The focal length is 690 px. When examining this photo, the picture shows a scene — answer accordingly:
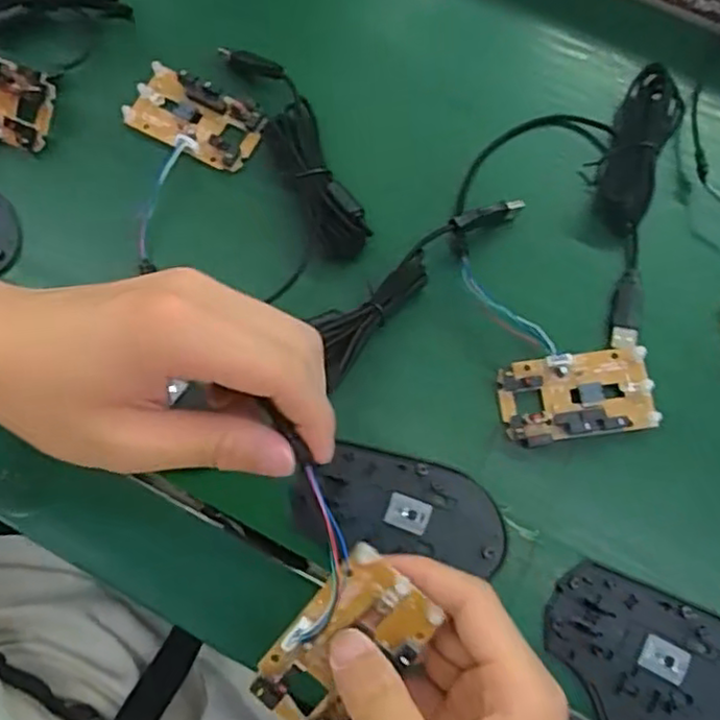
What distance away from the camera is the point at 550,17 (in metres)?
0.448

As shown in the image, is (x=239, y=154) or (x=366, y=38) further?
(x=366, y=38)

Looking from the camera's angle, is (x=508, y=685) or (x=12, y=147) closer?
(x=508, y=685)

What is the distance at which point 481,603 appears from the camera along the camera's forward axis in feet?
0.862

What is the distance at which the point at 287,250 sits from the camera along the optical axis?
0.393 meters

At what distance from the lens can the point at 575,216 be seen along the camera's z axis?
0.410 m

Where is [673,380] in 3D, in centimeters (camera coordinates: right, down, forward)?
(17.3, 1.1, 37.9)

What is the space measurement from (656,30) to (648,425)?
26.4cm

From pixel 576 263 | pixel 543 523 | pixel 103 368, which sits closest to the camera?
pixel 103 368

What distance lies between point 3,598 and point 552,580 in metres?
0.358

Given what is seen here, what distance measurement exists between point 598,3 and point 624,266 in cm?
18.5

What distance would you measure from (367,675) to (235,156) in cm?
29.5

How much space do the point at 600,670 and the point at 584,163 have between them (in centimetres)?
28.3

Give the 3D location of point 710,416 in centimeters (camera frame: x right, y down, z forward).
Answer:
(19.1, 3.1, 37.6)

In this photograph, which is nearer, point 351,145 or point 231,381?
point 231,381

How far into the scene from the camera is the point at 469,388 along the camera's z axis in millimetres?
378

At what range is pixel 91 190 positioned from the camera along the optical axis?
417 millimetres

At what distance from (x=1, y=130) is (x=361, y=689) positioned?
0.375 metres

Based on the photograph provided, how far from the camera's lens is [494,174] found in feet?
1.367

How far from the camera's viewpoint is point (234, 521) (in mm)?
365

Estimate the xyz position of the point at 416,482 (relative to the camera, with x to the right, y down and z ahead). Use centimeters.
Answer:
(3.0, 6.5, 36.6)

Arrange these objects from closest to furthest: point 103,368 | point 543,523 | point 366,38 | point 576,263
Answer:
point 103,368, point 543,523, point 576,263, point 366,38

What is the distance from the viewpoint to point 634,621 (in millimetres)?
346
